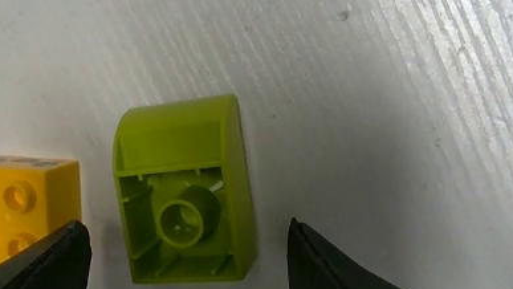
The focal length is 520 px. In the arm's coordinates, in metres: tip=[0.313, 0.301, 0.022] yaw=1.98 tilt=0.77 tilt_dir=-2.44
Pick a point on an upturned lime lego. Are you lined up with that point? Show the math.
Upturned lime lego: pixel (180, 211)
Going straight down, the gripper lands at: (187, 235)
Gap right in the image ≈ 0.000 m
Gap up in the image ≈ 0.009 m
Image right, in the arm's axes = (cos(yaw), sin(yaw)) = (cos(1.98), sin(1.98)) = (-0.398, 0.917)
Image up, in the arm's axes = (-sin(yaw), cos(yaw)) = (-0.917, -0.398)
Move = gap right * image right + gap up * image up = 0.000 * (-0.398, 0.917) + 0.009 * (-0.917, -0.398) = (-0.008, -0.004) m
Target = tip + move = (0.313, 0.301) + (-0.008, -0.004) = (0.305, 0.297) m
Distance to move = sqrt((-0.008)^2 + (-0.004)^2) = 0.009 m
Lined up (within 0.02 m)? 0.009 < 0.02, so yes
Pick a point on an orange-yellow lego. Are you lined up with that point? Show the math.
Orange-yellow lego: pixel (13, 207)
Going straight down, the gripper lands at: (187, 235)
Gap right in the image ≈ -0.051 m
Gap up in the image ≈ 0.006 m
Image right, in the arm's axes = (cos(yaw), sin(yaw)) = (cos(1.98), sin(1.98)) = (-0.398, 0.917)
Image up, in the arm's axes = (-sin(yaw), cos(yaw)) = (-0.917, -0.398)
Move = gap right * image right + gap up * image up = -0.051 * (-0.398, 0.917) + 0.006 * (-0.917, -0.398) = (0.015, -0.049) m
Target = tip + move = (0.313, 0.301) + (0.015, -0.049) = (0.328, 0.252) m
Distance to move = sqrt(0.015^2 + (-0.049)^2) = 0.051 m
Lined up (within 0.02 m)? 0.051 >= 0.02, so no
